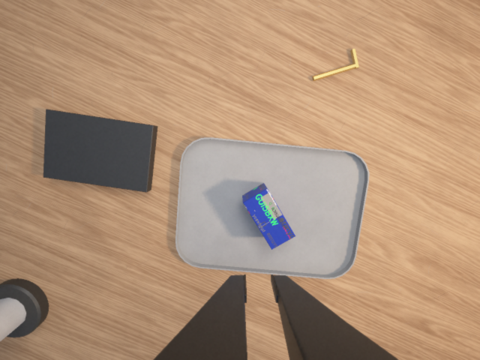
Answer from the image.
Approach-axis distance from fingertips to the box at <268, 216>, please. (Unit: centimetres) 20.4 centimetres
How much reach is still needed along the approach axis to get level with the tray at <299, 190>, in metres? 0.252 metres
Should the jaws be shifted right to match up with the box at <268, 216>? yes
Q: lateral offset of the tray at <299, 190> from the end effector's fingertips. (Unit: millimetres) 80 millimetres to the right
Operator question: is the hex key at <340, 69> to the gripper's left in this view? no
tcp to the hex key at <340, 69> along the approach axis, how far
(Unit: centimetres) 24.5 centimetres
